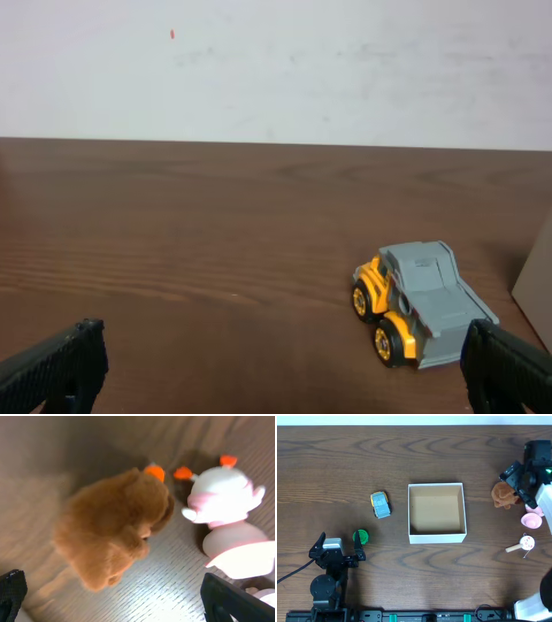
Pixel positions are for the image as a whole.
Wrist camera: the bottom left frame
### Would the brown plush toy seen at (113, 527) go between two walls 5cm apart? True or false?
False.

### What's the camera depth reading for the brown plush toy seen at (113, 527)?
14.7cm.

